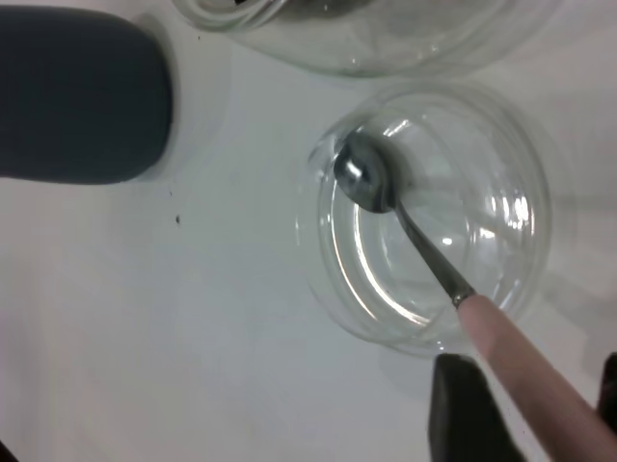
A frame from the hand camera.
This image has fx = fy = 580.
> Is the point at x=93, y=221 further back in the scene than the point at x=523, y=31?
yes
> At what distance from the camera does the point at x=256, y=300 appear? Round it.
around 11 inches
> Taking the point at x=124, y=138 as the reference, how far behind it is the point at x=144, y=230 in depth? Round it.
around 2 inches
> Camera distance of the point at x=388, y=192? Round it.
around 8 inches
> Distance between the point at x=93, y=221 and the point at x=523, y=31 please
Round it.
around 13 inches
> Report the depth value at the point at x=204, y=384. Round it.
around 13 inches
> Say how far the point at x=204, y=384 is from the point at x=144, y=230. Round it.
around 4 inches
